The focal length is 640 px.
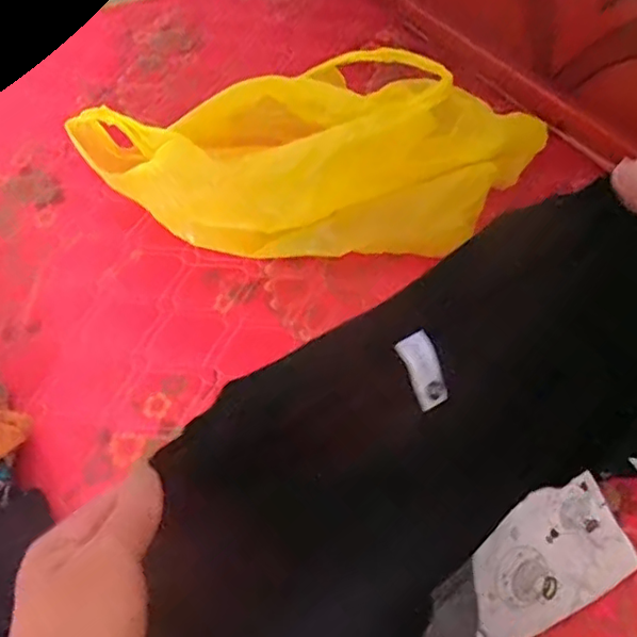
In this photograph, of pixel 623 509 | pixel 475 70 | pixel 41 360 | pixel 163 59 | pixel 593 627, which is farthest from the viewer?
pixel 163 59

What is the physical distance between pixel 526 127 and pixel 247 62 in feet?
2.744

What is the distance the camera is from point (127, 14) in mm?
1534

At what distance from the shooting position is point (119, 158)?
1.048 m

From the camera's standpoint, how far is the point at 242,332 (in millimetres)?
992

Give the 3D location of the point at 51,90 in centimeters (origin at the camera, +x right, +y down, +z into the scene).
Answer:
(-57.1, -48.9, 136.2)

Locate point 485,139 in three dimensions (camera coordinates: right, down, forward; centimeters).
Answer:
(27.9, -30.0, 106.3)

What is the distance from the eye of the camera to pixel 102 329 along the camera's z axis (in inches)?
39.94

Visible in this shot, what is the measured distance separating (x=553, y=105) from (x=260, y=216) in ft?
2.175

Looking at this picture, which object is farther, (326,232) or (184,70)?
(184,70)

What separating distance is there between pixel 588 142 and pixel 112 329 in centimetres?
98.3

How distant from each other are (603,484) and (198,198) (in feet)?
2.386

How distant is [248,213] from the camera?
3.432 ft

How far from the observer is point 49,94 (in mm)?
1349

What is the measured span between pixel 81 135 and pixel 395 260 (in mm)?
574

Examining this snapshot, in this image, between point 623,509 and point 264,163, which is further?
point 264,163

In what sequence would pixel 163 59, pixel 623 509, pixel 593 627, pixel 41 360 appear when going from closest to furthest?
pixel 593 627
pixel 623 509
pixel 41 360
pixel 163 59

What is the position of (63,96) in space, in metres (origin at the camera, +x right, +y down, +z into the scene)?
(-0.527, -0.459, 1.314)

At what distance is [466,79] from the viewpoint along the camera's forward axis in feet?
4.649

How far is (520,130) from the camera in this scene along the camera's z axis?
1086mm

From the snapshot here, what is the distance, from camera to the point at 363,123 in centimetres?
101.4

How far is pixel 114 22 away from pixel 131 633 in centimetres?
159.2

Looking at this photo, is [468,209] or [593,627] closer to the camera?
[593,627]
